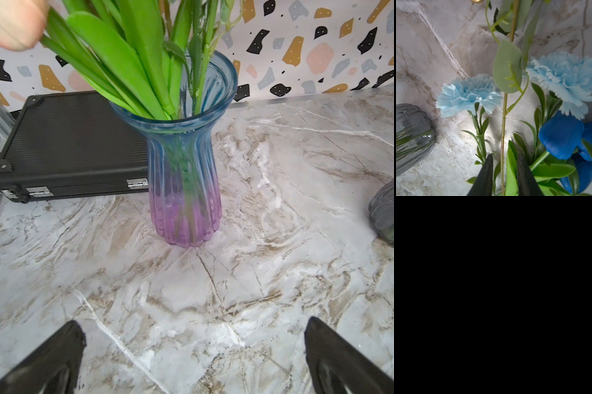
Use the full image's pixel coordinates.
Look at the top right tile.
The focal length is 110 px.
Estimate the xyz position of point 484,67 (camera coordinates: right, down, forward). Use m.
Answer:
(-0.012, -0.038, 0.150)

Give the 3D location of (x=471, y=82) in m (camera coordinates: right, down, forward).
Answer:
(-0.023, -0.015, 0.119)

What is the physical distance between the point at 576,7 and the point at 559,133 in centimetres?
11.2

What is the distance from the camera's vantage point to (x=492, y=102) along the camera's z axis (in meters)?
0.117

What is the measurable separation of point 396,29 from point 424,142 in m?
0.175

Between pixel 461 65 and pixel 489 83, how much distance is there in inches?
2.43

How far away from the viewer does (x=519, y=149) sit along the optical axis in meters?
0.161

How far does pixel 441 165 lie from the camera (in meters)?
0.246

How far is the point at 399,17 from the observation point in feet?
0.598

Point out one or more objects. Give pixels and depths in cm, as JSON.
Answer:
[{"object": "thin stem", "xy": [503, 118], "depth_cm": 15.4}]

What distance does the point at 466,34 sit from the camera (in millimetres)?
147

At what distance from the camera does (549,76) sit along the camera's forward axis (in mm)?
76

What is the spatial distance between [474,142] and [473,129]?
0.024 metres

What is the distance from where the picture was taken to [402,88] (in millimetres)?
225

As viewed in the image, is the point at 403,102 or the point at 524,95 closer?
the point at 524,95

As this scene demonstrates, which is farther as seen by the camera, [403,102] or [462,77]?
[403,102]

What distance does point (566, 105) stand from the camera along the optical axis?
0.074 meters

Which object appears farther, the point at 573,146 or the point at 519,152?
the point at 519,152
